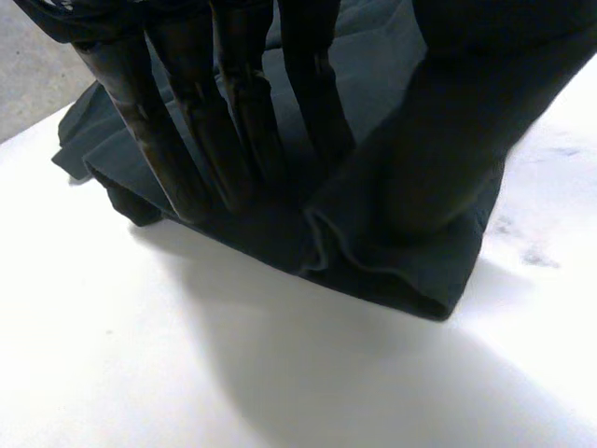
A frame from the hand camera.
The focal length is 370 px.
how far is point [411, 404] from point [156, 379] in real life
a) 30cm
b) 14cm
c) 7cm
b)

Depth reading at point [479, 380]?
a) 37cm
b) 17cm
b)

Now find how far point [410, 369] is from point [164, 382].
a) 5cm
b) 23cm
c) 8cm
d) 14cm
d)

Could you estimate how far point [410, 369] is from the camera?
a) 12cm
b) 8cm
c) 27cm
d) 18cm
d)

Relative to the camera, is point [164, 382] nearer than point [411, 404]?
a) No
b) Yes
a)

please estimate depth for point [156, 379]
a) 21cm
b) 3cm
c) 11cm
d) 6cm
a)

Camera-to-point [259, 408] range?
a) 13cm
b) 19cm
b)

How much distance separates the camera from point [380, 399]?
a) 9cm
b) 4cm
c) 2cm
d) 17cm
d)

